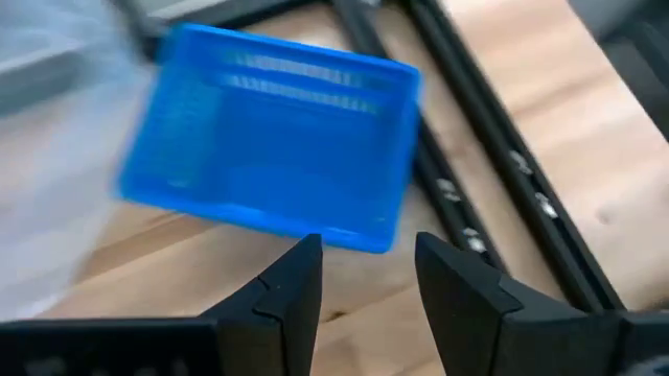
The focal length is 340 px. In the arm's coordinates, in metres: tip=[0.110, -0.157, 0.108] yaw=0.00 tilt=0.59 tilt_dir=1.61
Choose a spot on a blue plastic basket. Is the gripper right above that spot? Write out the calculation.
Blue plastic basket: pixel (277, 146)
Going straight down, the gripper lands at: (365, 255)
Offset right in the picture ≈ -0.063 m
Offset up in the picture ≈ 0.082 m
Picture right, in the arm's axes = (cos(yaw), sin(yaw)) = (cos(0.00), sin(0.00)) = (1.000, 0.000)
Picture up, in the arm's axes = (-sin(yaw), cos(yaw)) = (0.000, 1.000)
Move = offset right * picture right + offset up * picture up = -0.063 * (1.000, 0.000) + 0.082 * (0.000, 1.000) = (-0.063, 0.082) m
Target = tip + move = (0.110, -0.157) + (-0.063, 0.082) = (0.047, -0.075) m
Distance to move = sqrt((-0.063)^2 + 0.082^2) = 0.103 m
Lined up (within 0.02 m)? 0.103 >= 0.02, so no
